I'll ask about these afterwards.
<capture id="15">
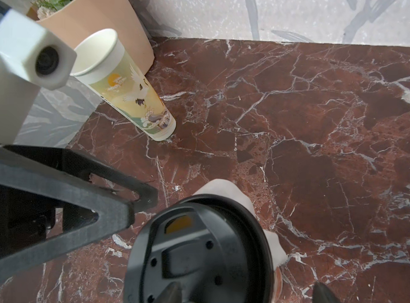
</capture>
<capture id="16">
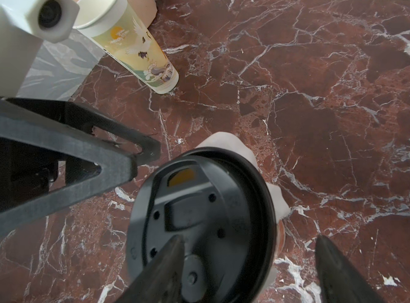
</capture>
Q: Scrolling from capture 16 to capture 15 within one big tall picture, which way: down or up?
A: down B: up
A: B
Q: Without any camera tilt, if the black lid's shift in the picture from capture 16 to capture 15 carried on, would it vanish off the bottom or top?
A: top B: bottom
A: B
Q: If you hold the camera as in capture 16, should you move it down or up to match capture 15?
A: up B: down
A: A
